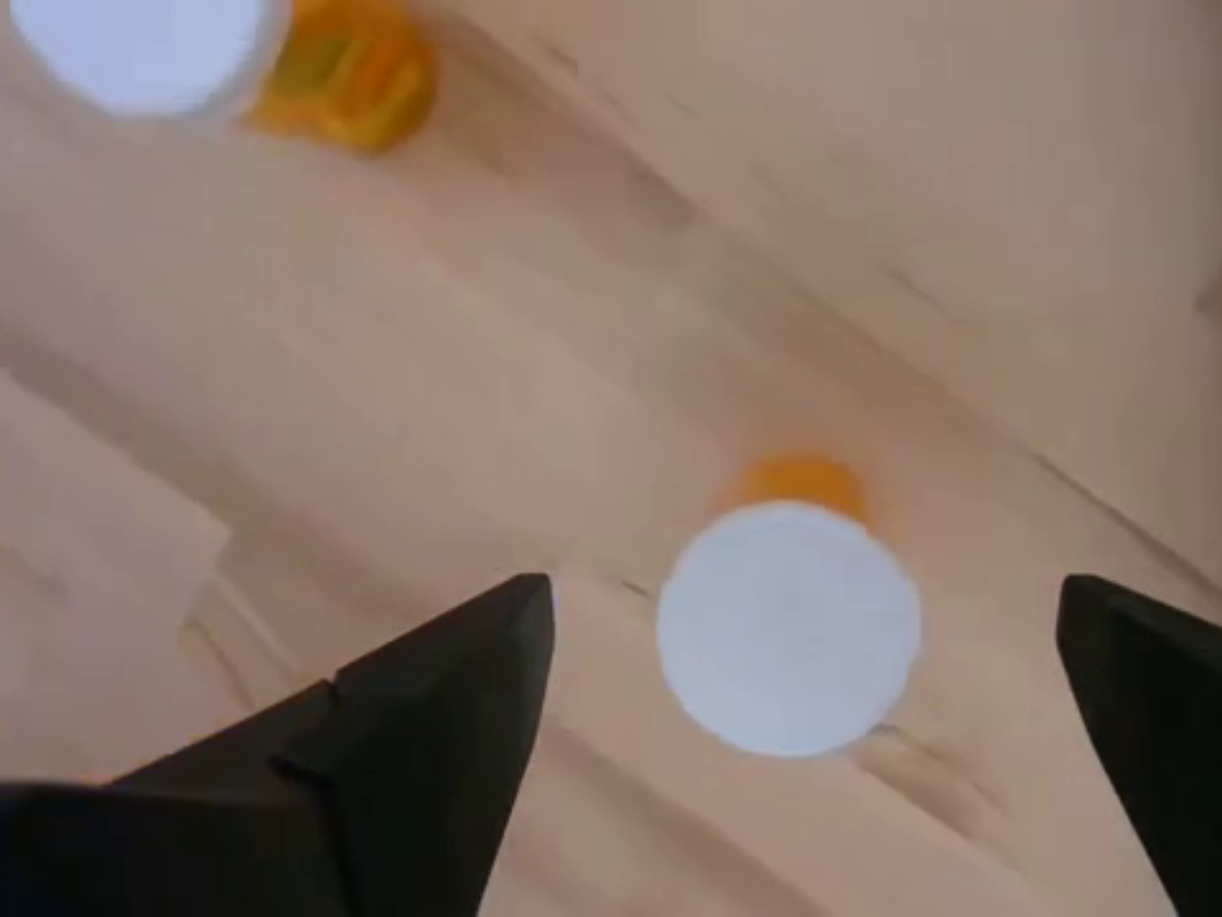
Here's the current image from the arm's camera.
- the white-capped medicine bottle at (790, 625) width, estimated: 4.4 cm
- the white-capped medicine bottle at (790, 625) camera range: 13.9 cm
